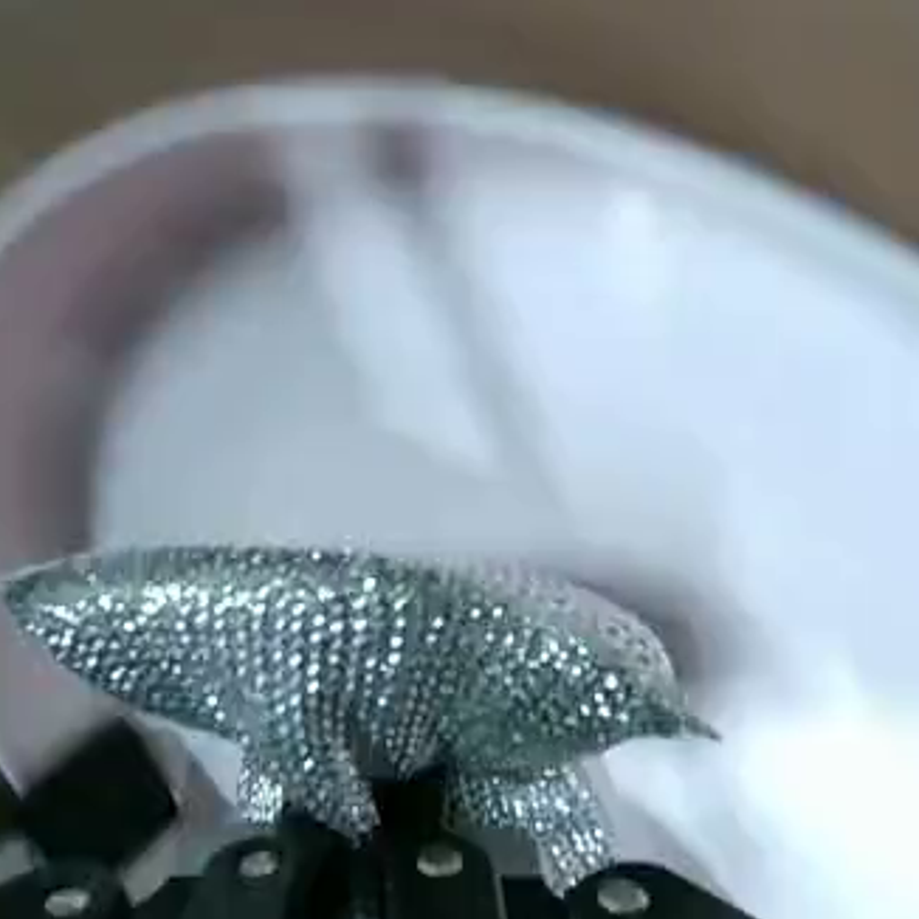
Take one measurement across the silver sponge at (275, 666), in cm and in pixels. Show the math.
Real size ~ 7.4 cm
Edges: (7, 604), (614, 746)
Size in pixels = sqrt((614 - 7)**2 + (746 - 604)**2) = 623 px
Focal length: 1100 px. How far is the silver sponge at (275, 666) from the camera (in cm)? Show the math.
Distance = focal length * real size / size in pixels = 1100 * 7.4 / 623 = 13.1 cm
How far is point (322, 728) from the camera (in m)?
0.125
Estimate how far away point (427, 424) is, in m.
0.141
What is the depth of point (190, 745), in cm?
20.5
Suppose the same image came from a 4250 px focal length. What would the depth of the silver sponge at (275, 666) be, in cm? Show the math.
Distance = focal length * real size / size in pixels = 4250 * 7.4 / 623 = 50.5 cm
